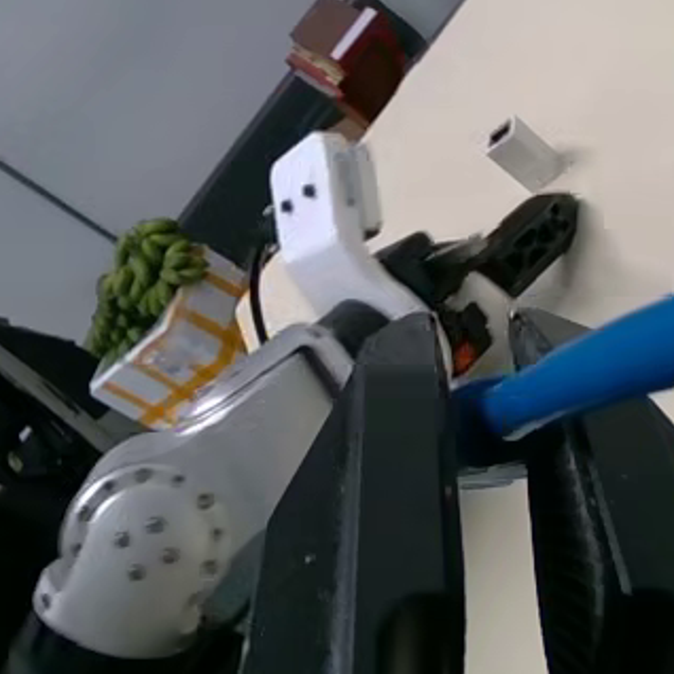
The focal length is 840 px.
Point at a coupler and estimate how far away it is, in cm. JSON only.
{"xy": [522, 149], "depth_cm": 43.7}
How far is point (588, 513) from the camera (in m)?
0.065
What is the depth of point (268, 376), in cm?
27.8
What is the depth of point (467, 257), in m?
0.354
